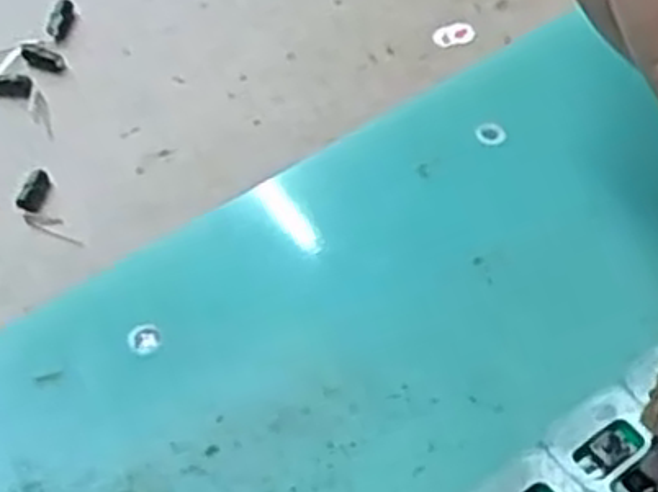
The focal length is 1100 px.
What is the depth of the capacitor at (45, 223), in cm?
22.1
